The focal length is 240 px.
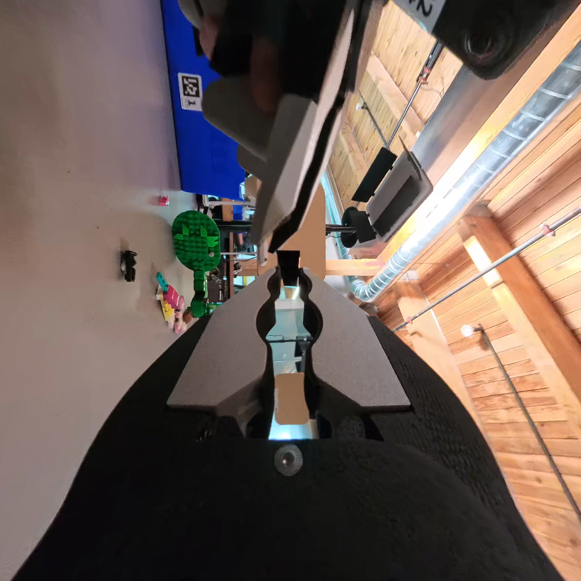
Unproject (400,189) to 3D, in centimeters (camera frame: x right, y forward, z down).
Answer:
(38.7, 86.1, -35.5)

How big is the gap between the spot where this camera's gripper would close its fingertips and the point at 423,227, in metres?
2.736

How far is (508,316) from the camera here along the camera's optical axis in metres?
2.114

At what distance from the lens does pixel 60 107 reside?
0.124 m

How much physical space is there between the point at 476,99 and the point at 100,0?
2.716 m

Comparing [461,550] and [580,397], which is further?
[580,397]

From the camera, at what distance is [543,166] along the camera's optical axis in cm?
216.5

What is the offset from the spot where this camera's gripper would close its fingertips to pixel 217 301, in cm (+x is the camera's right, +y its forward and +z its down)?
(-21.2, 55.4, 4.6)

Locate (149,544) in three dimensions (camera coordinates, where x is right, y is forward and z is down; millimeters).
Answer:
(-23, 40, 42)

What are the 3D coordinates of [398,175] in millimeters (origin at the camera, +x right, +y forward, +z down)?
(385, 871, -409)

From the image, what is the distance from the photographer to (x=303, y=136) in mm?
103

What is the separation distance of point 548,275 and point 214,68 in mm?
3069

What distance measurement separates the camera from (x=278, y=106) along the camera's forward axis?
0.109 m

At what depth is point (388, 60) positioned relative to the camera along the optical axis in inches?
166.11

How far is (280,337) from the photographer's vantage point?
14.177 ft

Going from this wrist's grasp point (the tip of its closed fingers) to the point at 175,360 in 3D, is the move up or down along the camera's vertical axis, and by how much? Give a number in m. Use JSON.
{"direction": "down", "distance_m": 0.036}

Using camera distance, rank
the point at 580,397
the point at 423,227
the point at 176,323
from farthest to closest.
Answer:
the point at 423,227, the point at 580,397, the point at 176,323

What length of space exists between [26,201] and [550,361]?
2.771 meters

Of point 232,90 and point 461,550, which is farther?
point 232,90

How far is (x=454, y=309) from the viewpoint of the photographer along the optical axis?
3.051 meters

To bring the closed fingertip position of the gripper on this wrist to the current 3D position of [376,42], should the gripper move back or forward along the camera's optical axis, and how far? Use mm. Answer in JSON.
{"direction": "forward", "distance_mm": 4274}

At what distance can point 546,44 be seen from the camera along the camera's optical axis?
1664 mm

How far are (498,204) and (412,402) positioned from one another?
3413 mm

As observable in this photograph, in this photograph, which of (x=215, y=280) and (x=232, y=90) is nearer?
(x=232, y=90)

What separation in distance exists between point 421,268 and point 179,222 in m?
3.867

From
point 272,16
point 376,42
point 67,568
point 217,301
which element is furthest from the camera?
point 376,42

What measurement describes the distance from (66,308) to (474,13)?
253 mm
